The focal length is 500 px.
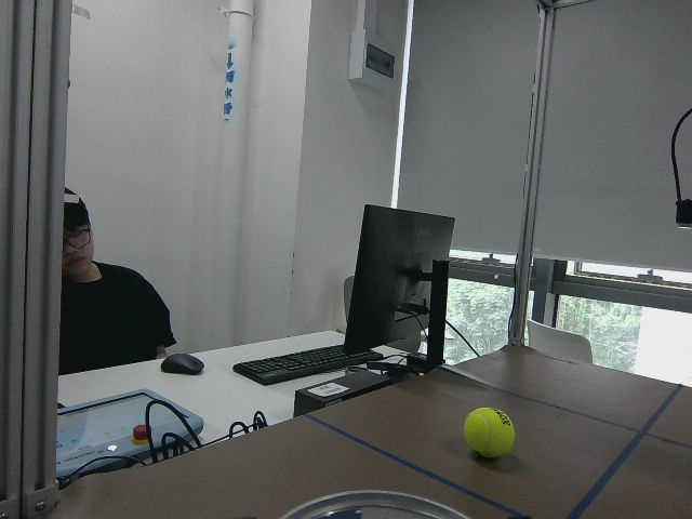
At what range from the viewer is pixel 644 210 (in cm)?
222.6

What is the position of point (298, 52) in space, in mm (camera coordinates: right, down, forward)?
(-229, -1020, 2444)

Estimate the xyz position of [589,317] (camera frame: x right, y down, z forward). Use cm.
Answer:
(126.0, 28.8, 259.3)

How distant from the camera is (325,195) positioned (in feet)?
8.52

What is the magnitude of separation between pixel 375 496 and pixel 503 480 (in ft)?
0.58

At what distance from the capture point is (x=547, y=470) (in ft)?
2.19

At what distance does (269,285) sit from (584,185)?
1.60 m

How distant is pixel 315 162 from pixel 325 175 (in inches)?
3.78

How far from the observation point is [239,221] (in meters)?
2.67

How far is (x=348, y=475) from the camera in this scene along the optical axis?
2.029ft

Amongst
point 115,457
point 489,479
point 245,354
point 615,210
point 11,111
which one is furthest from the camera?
point 615,210

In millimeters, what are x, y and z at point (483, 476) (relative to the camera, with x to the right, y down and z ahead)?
(176, 275, 642)

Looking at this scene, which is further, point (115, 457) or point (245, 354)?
point (245, 354)

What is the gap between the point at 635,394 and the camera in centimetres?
102.3

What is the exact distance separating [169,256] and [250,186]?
0.58m

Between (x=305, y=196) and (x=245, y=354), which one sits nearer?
(x=245, y=354)

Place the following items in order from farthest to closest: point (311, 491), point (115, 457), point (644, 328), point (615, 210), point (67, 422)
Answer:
1. point (644, 328)
2. point (615, 210)
3. point (67, 422)
4. point (115, 457)
5. point (311, 491)

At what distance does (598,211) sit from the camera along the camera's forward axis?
91.90 inches

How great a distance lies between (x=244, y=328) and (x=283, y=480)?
2107 mm

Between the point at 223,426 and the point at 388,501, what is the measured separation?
1.573 feet

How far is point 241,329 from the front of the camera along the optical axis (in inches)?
104.92

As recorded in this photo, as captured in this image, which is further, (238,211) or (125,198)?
(238,211)

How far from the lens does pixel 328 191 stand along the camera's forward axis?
8.556 ft
